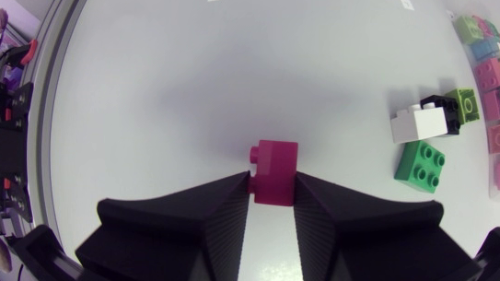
length (the magenta brick at (274, 172)) (centimetres): 3.2
the white brick at (418, 124) depth (from camera) (centimetres): 11.2
the black brick at (440, 104)–the green brick at (421, 165) distance (centimetres): 5.2
the magenta brick at (274, 172) width, estimated (centimetres): 2.1
point-to-point distance the magenta brick at (274, 172)–the white brick at (418, 124) (centimetres): 9.6
